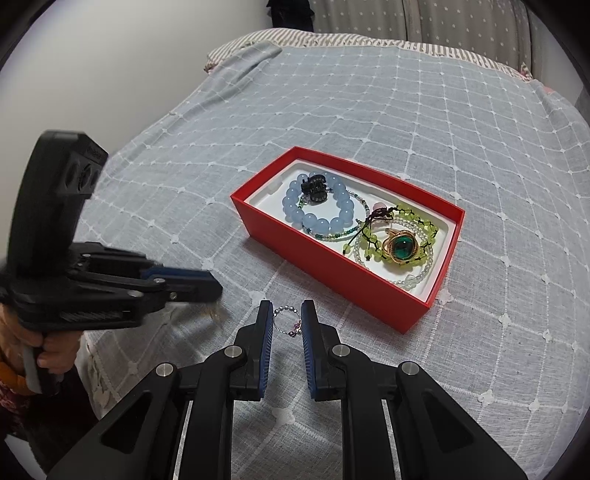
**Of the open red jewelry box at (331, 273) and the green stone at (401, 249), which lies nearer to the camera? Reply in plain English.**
The green stone is closest.

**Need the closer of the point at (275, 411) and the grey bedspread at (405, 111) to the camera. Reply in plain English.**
The point at (275, 411), it seems.

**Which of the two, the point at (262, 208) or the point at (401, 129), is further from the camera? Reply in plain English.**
The point at (401, 129), it's more distant.

